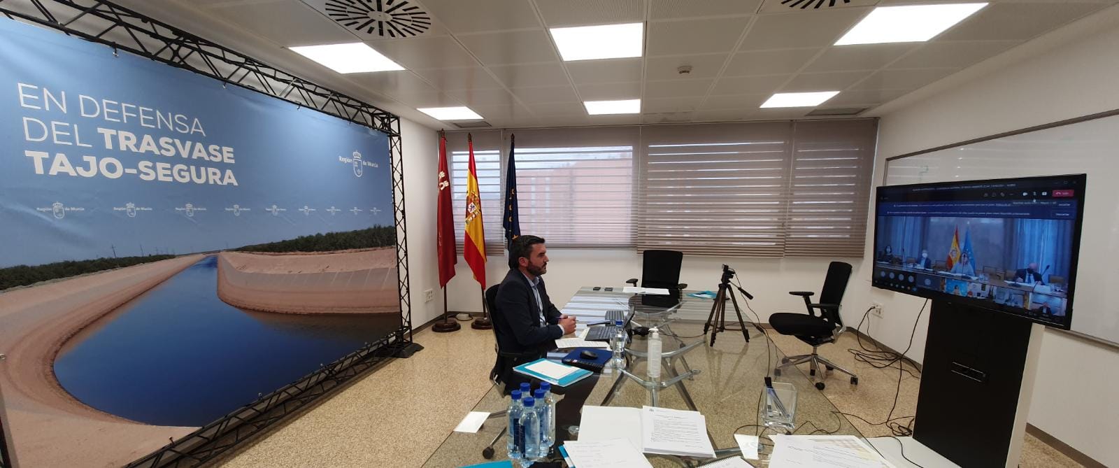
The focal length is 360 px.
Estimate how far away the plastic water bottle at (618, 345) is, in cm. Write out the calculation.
Endpoints: (620, 320), (617, 371)
Real span ~ 29.1 cm
Apparent span = sqrt((620 - 617)**2 + (371 - 320)**2) = 51 px
Depth = focal length * real span / apparent span = 360 * 29.1 / 51 = 205.4 cm
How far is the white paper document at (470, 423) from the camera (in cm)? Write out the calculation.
Endpoints: (453, 430), (490, 413)
Real span ~ 16.2 cm
Apparent span = sqrt((490 - 453)**2 + (430 - 413)**2) = 41 px
Depth = focal length * real span / apparent span = 360 * 16.2 / 41 = 142.2 cm
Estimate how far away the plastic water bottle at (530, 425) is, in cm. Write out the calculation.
Endpoints: (529, 396), (531, 461)
Real span ~ 21.5 cm
Apparent span = sqrt((531 - 529)**2 + (461 - 396)**2) = 65 px
Depth = focal length * real span / apparent span = 360 * 21.5 / 65 = 119.1 cm
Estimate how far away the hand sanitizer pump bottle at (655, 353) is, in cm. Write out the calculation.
Endpoints: (655, 327), (654, 380)
Real span ~ 26.9 cm
Apparent span = sqrt((655 - 654)**2 + (380 - 327)**2) = 53 px
Depth = focal length * real span / apparent span = 360 * 26.9 / 53 = 182.7 cm
